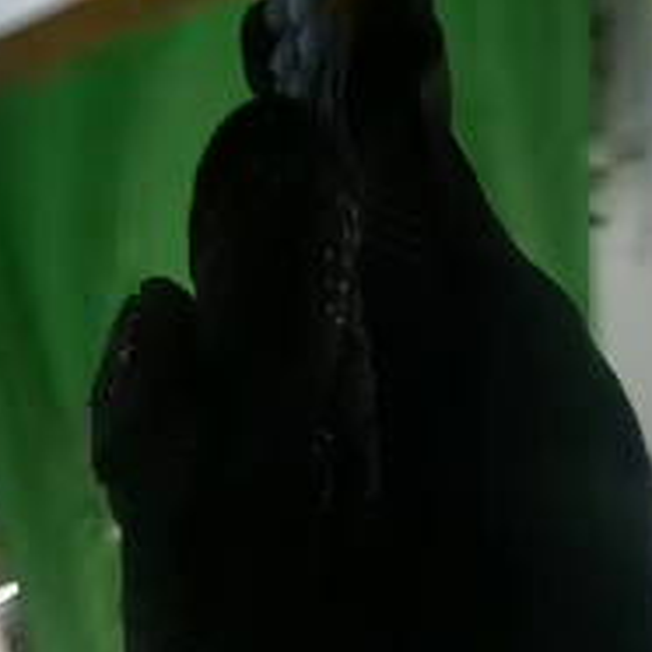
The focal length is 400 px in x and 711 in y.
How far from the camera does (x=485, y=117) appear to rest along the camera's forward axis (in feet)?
4.00

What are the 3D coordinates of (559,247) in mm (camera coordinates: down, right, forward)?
(-140, 733, 1273)

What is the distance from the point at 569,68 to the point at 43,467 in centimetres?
171.6

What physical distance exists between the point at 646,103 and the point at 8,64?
3.05m

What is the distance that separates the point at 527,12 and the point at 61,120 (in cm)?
136.3

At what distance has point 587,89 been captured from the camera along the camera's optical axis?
1231 mm

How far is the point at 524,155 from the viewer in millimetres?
1237

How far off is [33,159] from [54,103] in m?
0.11

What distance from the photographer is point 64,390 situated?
1.17 metres

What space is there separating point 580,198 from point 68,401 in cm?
161.3

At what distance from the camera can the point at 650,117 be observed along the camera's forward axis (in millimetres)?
2389

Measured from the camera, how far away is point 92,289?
117.0 cm

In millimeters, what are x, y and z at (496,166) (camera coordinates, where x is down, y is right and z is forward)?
(-276, 521, 1243)

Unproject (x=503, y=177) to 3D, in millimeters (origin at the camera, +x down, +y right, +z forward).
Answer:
(-259, 544, 1247)

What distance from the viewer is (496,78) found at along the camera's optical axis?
1.20 m

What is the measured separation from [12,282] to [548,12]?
162.6 centimetres

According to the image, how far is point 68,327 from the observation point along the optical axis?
3.804 ft

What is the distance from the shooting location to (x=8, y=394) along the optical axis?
3.636ft
